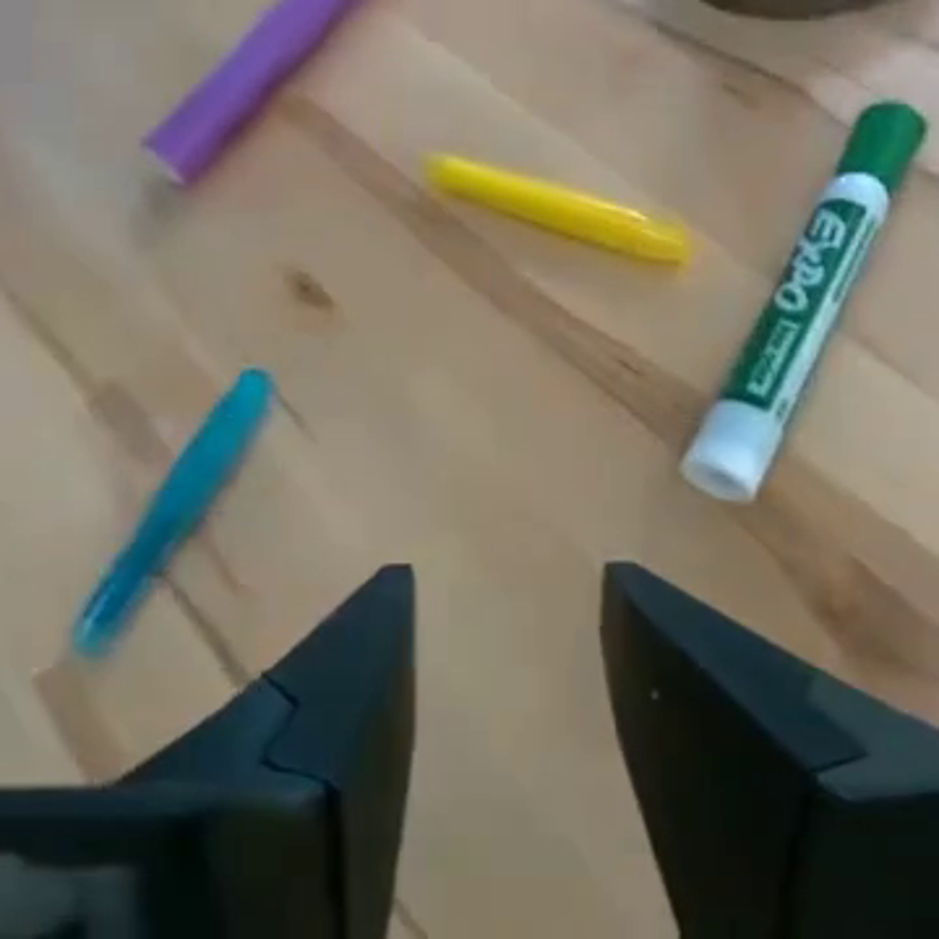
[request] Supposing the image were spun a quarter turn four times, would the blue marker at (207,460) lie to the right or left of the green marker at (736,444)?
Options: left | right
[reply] left
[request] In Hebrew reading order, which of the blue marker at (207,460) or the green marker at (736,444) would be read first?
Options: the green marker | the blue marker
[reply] the green marker
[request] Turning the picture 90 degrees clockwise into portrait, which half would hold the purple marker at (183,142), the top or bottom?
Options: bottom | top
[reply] top
